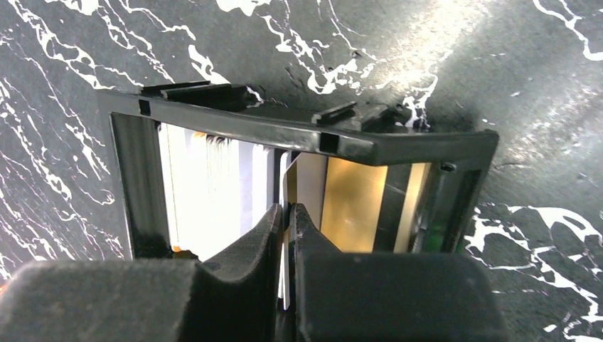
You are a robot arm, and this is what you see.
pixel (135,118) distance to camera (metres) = 0.157
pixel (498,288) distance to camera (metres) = 0.174
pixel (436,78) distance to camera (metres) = 0.154
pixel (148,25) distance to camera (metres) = 0.223
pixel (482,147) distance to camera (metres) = 0.125
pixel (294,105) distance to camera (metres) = 0.193
